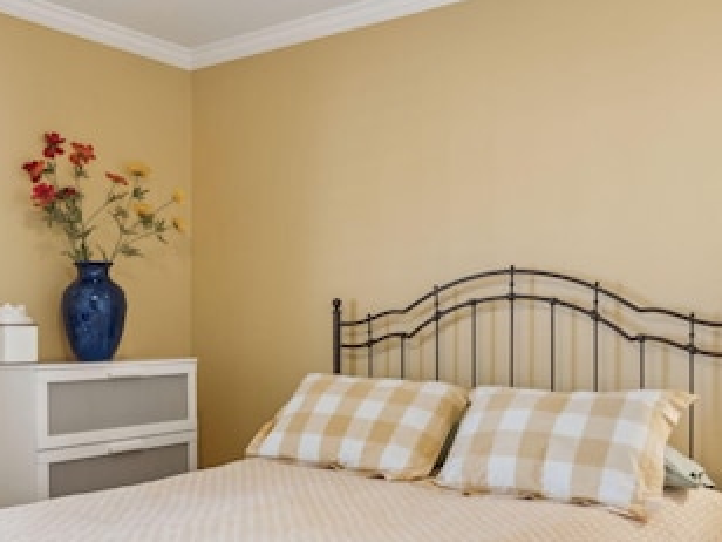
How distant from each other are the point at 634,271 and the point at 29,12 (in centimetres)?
259

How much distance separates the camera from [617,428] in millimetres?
2667

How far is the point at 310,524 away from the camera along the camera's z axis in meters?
2.22

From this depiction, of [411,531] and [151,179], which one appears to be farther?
[151,179]

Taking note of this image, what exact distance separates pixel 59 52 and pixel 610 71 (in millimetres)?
2244

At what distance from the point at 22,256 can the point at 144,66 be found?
1141mm

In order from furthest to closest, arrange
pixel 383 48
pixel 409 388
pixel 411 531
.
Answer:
pixel 383 48 → pixel 409 388 → pixel 411 531

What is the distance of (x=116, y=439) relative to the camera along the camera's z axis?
3.46 m

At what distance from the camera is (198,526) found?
2160 mm

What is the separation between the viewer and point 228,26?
4.06m

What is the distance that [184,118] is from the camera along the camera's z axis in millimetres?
4419

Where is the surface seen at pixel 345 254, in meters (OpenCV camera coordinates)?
(-0.07, -0.07, 3.88)

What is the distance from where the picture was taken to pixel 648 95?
3200 millimetres

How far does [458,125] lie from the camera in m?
3.61

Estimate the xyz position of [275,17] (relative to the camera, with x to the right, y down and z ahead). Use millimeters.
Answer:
(-379, -1095, 3960)

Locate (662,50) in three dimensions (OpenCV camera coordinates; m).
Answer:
(1.01, -0.74, 3.18)

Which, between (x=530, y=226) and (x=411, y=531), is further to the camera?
(x=530, y=226)

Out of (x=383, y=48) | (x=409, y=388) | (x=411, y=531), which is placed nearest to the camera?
(x=411, y=531)

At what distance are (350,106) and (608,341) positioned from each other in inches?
58.7

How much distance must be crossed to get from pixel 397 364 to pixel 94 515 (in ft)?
5.58

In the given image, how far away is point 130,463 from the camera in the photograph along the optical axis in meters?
3.54

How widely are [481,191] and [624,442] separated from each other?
1.25 meters

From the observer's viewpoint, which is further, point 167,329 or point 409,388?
point 167,329
